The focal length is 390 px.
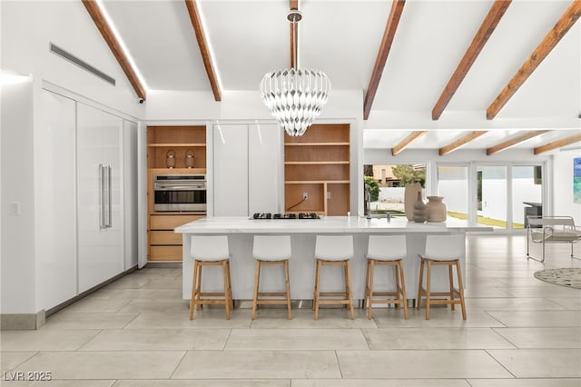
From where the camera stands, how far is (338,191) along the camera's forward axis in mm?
6934

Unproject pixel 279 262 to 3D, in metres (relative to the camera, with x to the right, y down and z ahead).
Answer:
(-0.11, 0.69, 3.89)

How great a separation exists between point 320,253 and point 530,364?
73.6 inches

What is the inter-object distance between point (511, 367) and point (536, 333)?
2.80ft

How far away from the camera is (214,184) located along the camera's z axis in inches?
248

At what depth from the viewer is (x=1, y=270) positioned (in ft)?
11.7

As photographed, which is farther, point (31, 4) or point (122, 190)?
point (122, 190)

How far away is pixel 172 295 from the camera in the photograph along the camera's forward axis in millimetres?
4680

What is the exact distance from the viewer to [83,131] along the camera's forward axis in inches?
178

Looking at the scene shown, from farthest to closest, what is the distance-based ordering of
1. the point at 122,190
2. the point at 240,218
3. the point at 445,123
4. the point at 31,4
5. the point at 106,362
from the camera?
1. the point at 445,123
2. the point at 122,190
3. the point at 240,218
4. the point at 31,4
5. the point at 106,362

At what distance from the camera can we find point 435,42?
17.6ft

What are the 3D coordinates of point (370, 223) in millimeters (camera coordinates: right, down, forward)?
(847, 321, 4105)

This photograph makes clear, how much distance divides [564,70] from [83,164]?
693cm

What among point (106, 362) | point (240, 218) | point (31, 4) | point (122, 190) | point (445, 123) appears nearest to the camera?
point (106, 362)

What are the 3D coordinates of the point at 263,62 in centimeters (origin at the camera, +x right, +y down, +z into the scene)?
(-39, -193, 574)

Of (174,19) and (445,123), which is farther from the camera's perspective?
(445,123)

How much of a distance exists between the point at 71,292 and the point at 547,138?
10550mm

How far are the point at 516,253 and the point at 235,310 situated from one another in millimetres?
6167

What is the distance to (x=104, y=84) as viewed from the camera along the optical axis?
199 inches

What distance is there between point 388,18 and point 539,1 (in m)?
1.82

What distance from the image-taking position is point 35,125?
3641 millimetres

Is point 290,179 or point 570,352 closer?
point 570,352

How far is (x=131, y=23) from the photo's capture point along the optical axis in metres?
4.95
